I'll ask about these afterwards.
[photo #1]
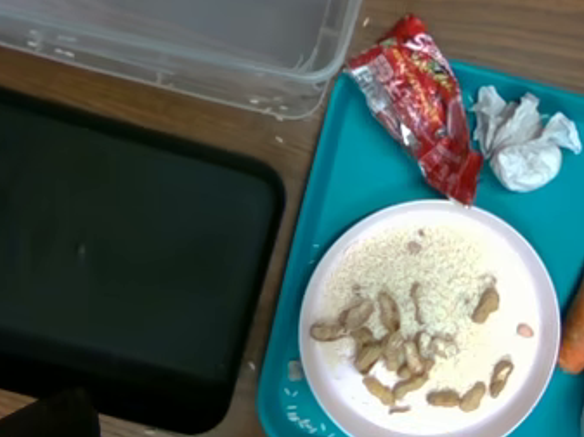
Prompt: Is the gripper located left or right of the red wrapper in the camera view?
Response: left

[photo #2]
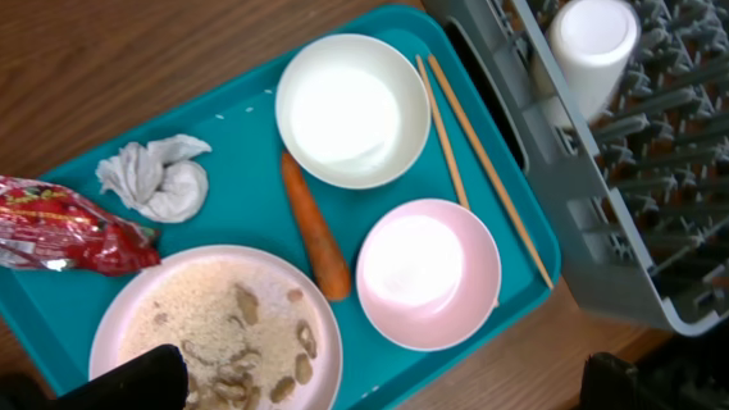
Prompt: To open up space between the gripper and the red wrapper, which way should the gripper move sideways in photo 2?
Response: right

